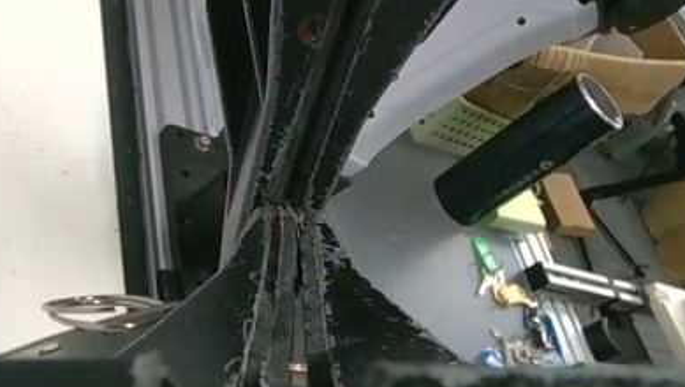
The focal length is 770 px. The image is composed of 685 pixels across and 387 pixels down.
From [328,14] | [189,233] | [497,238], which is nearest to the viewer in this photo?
[328,14]

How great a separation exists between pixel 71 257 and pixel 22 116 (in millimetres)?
115

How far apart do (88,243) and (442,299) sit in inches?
15.24

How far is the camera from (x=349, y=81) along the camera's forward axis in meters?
0.154

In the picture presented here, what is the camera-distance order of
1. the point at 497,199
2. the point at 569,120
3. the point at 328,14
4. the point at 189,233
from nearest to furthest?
the point at 328,14 → the point at 189,233 → the point at 569,120 → the point at 497,199

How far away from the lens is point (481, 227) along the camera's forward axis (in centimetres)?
92.4

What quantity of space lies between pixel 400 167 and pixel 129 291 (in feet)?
1.358

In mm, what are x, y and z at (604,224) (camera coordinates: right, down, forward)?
(1223, 139, 3656)

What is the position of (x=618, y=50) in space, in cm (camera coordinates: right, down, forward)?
(33.6, -17.6, 93.5)

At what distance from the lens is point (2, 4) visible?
23.12 inches

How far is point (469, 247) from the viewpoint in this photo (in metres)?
0.877

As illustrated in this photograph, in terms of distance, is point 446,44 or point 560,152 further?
point 560,152

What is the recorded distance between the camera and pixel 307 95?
0.501 ft

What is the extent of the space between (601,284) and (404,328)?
98.8 cm

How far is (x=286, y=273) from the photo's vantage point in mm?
107

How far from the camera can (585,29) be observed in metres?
0.478

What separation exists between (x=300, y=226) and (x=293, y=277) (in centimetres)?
2.4

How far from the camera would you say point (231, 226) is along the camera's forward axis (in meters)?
0.173

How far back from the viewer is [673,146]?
11.524 ft

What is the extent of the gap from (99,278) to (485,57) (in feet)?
0.971

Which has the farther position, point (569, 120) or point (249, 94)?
point (569, 120)

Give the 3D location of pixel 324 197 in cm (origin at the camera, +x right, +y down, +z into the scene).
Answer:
(-0.4, 0.1, 16.2)

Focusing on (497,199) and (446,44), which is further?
(497,199)
